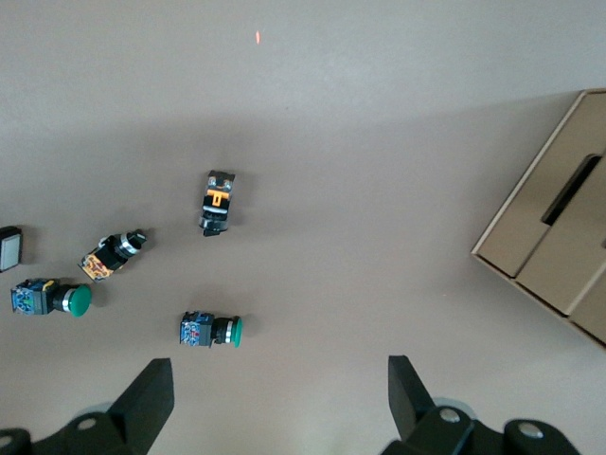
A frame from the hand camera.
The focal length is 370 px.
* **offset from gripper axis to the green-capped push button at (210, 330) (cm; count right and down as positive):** [-11, 11]
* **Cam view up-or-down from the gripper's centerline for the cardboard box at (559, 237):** up
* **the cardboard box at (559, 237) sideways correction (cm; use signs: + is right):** 28
